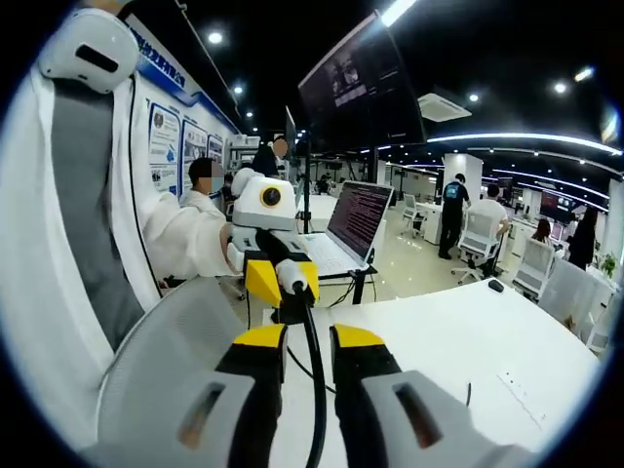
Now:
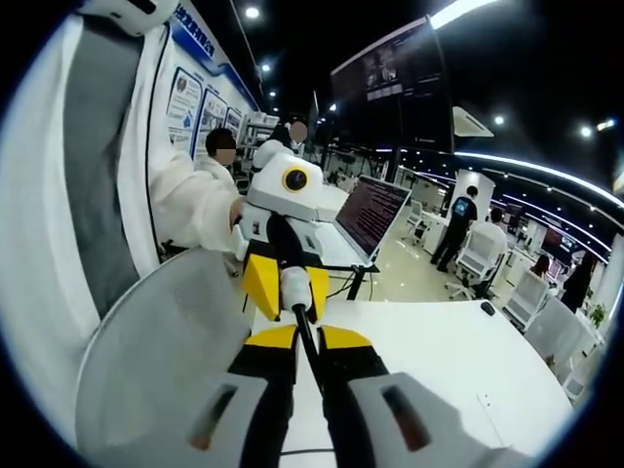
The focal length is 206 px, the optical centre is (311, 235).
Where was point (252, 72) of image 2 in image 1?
[225, 96]
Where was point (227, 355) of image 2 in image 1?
hidden
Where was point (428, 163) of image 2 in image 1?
[413, 154]
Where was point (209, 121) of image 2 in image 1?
[191, 151]
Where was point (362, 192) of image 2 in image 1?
[348, 197]
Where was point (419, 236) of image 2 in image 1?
[418, 228]
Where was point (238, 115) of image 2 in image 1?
[219, 141]
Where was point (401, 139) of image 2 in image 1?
[375, 139]
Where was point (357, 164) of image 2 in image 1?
[344, 169]
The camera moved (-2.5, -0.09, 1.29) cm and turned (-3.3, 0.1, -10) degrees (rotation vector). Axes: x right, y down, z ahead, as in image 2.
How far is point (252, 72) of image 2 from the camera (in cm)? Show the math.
In image 1: (225, 96)
Lens distortion: too large to triangulate
Depth ≈ 254.5 cm
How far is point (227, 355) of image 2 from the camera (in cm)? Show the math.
In image 1: hidden, so can't triangulate
Depth ≈ 33.9 cm
